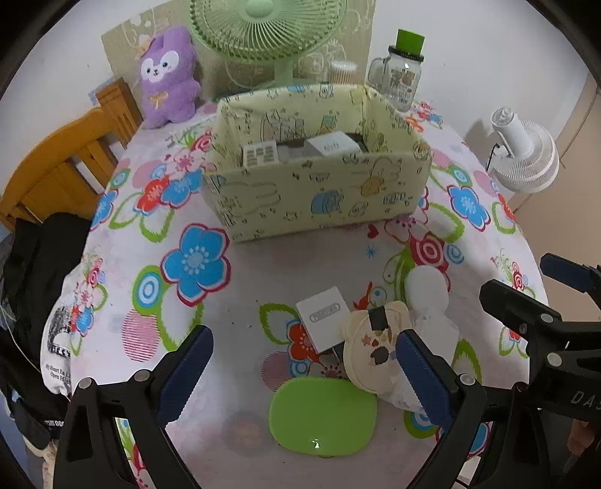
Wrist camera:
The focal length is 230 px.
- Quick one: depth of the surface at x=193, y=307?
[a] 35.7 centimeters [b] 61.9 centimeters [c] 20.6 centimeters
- c
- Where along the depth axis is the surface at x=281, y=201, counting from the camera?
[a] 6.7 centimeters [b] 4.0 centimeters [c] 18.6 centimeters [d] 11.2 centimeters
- c
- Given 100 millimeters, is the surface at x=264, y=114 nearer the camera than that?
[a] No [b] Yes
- a
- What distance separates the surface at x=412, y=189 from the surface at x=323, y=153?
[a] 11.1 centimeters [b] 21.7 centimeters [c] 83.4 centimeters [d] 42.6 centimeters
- a
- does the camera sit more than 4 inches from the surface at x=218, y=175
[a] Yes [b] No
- a
